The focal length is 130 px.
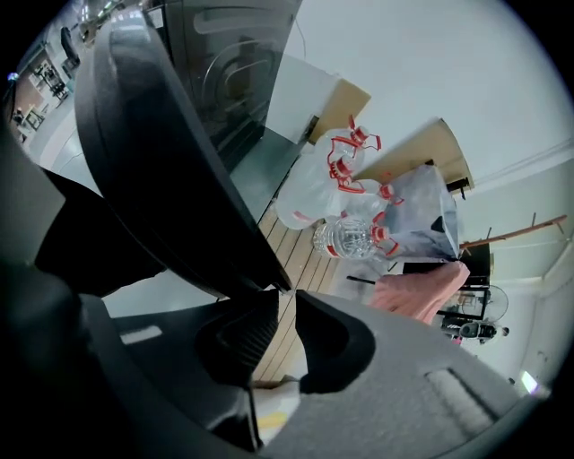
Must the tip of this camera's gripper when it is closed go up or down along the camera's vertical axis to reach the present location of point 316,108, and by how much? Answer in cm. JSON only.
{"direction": "up", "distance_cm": 69.8}

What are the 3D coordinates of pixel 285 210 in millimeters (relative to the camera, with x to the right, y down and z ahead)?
(-11, -80, 693)

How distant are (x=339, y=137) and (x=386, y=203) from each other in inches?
18.78

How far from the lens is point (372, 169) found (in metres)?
0.93

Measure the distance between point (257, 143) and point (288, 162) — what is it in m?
0.22

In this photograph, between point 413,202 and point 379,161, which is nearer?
point 413,202

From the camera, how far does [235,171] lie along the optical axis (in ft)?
2.26

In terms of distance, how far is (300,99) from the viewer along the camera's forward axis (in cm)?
58.6

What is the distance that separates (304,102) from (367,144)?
51.0 centimetres

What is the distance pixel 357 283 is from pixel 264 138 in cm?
139.6

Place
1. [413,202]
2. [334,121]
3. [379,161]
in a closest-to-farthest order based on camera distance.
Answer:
[413,202]
[334,121]
[379,161]

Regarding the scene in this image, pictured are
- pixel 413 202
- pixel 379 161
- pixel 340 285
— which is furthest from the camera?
pixel 340 285

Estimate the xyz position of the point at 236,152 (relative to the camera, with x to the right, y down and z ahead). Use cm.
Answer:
(-25.3, -35.9, 59.8)

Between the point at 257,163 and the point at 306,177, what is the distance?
40.8cm

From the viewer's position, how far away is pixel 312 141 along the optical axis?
88.2 centimetres

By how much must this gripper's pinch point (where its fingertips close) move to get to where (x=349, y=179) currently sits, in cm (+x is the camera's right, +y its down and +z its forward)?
(22.1, -21.4, 33.0)

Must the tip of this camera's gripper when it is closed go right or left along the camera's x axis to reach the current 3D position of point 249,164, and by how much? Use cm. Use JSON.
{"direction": "left", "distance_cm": 21.0}

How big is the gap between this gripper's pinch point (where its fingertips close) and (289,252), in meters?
0.72

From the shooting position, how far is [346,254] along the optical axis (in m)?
0.67

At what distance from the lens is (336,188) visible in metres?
0.43

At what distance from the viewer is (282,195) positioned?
67.8 centimetres

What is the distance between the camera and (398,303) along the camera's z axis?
60.9cm

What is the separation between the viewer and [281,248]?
31.68 inches

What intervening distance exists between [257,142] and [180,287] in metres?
0.91

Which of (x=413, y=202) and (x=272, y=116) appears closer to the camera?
(x=413, y=202)

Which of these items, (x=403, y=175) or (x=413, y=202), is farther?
(x=403, y=175)

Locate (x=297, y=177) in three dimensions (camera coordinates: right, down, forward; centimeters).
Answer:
(3.7, -19.2, 51.6)
